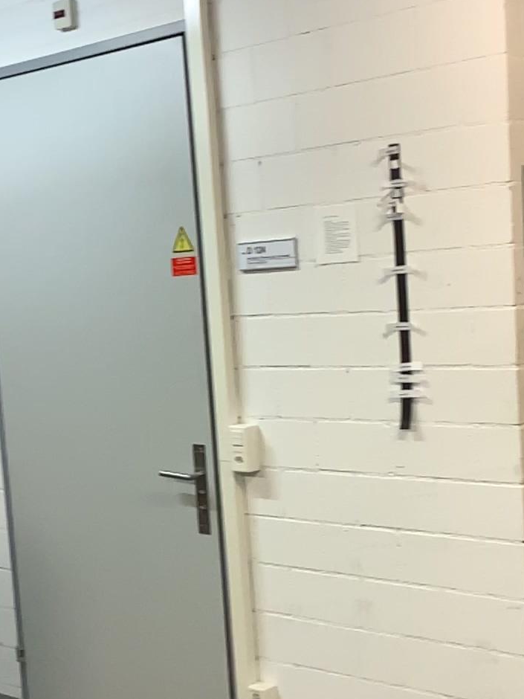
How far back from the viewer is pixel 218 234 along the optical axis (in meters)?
3.48

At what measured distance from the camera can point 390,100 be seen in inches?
120

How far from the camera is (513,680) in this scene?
2.94 metres

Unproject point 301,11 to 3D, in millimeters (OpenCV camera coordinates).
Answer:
(108, -904, 3223)

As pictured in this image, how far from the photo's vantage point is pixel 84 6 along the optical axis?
3790mm

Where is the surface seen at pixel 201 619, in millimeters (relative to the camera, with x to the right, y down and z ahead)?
(-189, 841, 3667)

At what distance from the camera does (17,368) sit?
4156 mm

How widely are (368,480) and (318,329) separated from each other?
1.44 ft

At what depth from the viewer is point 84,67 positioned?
3802 mm

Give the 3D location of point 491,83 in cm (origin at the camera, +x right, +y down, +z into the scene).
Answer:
(55, -63, 286)

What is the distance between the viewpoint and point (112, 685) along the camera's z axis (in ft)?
13.1

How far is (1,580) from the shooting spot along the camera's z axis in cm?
436

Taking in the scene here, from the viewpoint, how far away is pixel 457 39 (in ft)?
9.59

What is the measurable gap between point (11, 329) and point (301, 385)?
4.19ft

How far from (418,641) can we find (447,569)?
238 millimetres
